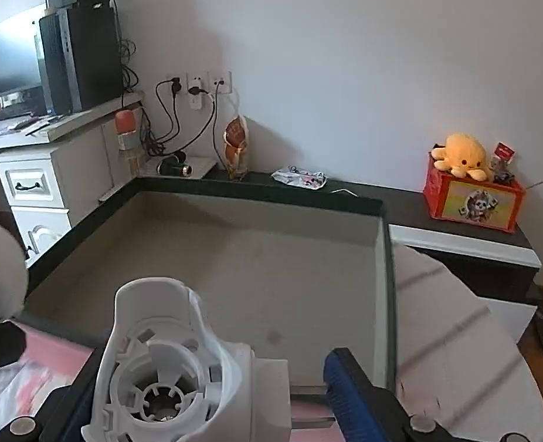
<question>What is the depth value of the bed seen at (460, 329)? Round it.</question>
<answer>Its depth is about 27 cm.</answer>
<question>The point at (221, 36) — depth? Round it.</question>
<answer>It's roughly 115 cm from the lens.</answer>
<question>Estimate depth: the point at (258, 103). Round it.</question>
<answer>About 125 cm from the camera.</answer>
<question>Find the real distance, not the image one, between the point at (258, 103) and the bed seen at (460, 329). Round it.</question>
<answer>Best guess: 112 cm.</answer>
